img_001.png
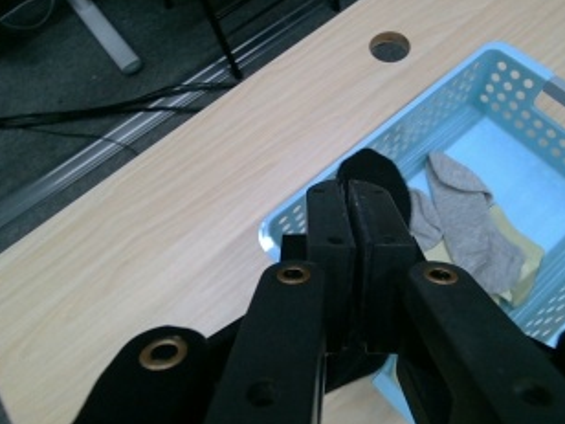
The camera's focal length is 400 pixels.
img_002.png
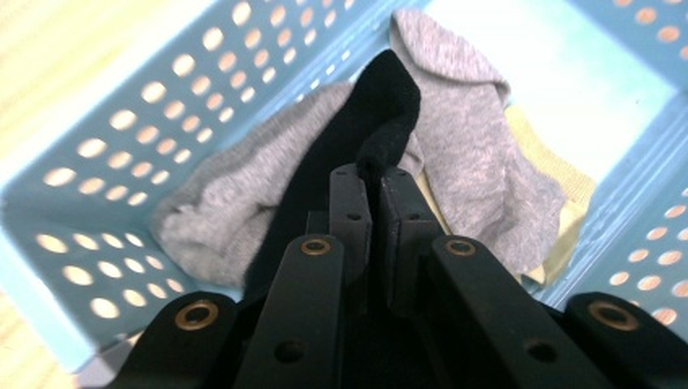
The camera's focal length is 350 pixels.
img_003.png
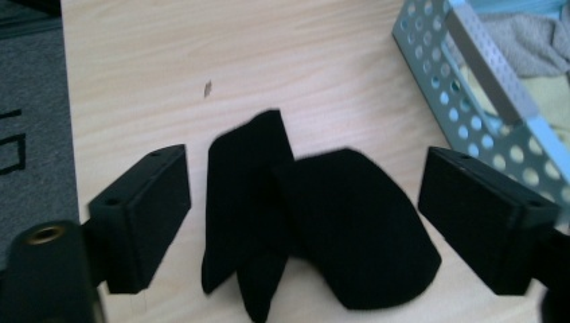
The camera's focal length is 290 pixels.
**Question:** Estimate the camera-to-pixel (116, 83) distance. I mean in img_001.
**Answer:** Looks like 1.38 m.

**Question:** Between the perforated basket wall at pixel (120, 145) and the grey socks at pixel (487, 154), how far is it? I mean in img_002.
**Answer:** Estimated: 0.17 m.

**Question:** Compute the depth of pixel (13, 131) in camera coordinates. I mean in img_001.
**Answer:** The camera is 1.36 m from pixel (13, 131).

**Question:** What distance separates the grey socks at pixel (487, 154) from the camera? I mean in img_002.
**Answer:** Roughly 0.18 m.

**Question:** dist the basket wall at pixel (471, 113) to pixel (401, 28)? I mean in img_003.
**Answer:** Around 0.10 m.

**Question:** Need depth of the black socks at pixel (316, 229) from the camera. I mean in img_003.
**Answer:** Roughly 0.21 m.

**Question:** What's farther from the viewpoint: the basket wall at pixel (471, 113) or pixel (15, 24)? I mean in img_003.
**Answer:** My answer is pixel (15, 24).

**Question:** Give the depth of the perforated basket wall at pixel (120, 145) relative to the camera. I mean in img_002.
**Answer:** 0.14 m from the camera.

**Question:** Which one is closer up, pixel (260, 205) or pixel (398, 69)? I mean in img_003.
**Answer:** The nearer one is pixel (260, 205).

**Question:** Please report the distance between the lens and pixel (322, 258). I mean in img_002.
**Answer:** It's 0.07 m away.

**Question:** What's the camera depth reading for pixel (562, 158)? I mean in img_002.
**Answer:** About 0.19 m.

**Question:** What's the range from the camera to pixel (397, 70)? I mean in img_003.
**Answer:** I'd say 0.26 m.

